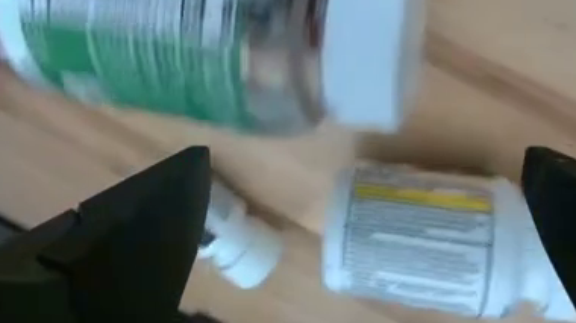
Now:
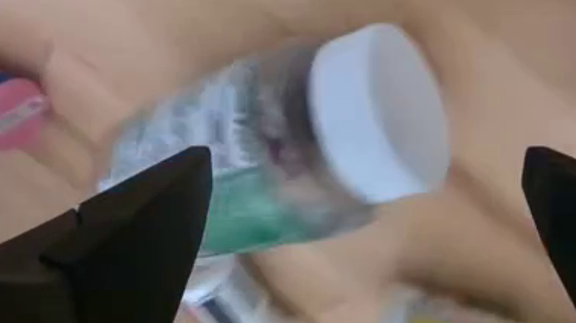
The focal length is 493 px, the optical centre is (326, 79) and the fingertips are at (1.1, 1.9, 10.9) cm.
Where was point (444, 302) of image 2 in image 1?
[397, 168]
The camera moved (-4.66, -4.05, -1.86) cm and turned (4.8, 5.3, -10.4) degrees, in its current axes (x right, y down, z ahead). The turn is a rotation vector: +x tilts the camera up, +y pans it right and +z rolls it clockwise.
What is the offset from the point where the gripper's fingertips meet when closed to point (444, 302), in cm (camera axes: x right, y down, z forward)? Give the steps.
Match in image 1: (397, 168)
Lens distortion: small
Without the rotation = (397, 168) rotated by (-4.8, -5.3, 10.4) degrees = (331, 218)
Shift in x = 331 - 444 = -113 px
Pixels from centre = 331 - 326 = 5 px
Depth = (focal length * move right - pixels from centre * move ahead) / shift = (493 * (-4.66) - 5 * (-1.86)) / (-113) = (-2297.38 - (-9.3)) / (-113) = -2288.08 / (-113) = 20.2 cm
Right of the camera = (x - centre x) * depth / focal length = (444 - 326) * 20.2 / 493 = 4.8 cm
Down from the camera = (y - centre y) * depth / focal length = (302 - 79) * 20.2 / 493 = 9.1 cm
From the fingertips = (right, down, depth) - fingertips = (4.8, 9.1, 20.2) - (1.1, 1.9, 10.9) = (3.7, 7.2, 9.3) cm
Would the fingertips close on that exact spot? no
